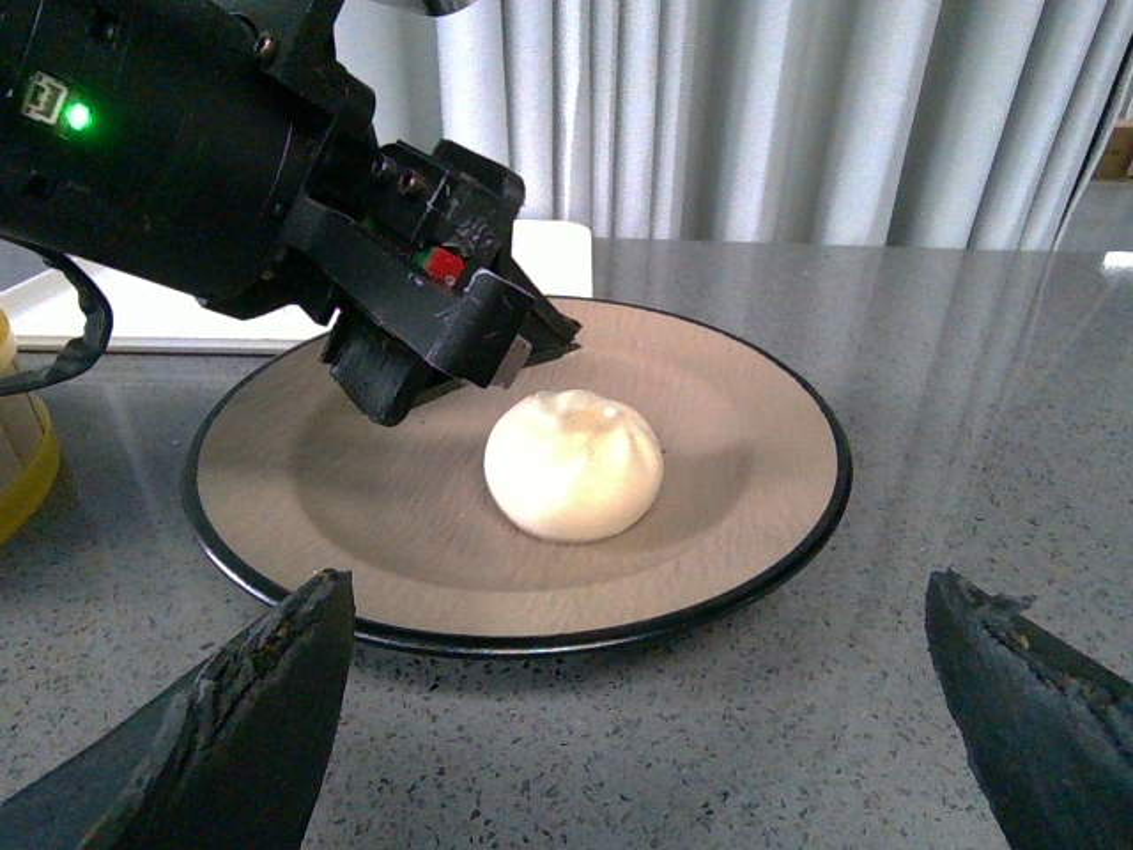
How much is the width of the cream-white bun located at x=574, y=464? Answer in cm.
5.8 cm.

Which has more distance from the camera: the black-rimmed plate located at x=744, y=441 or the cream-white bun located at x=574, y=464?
The black-rimmed plate.

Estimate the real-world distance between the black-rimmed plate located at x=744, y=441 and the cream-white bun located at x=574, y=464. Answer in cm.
8.2 cm.

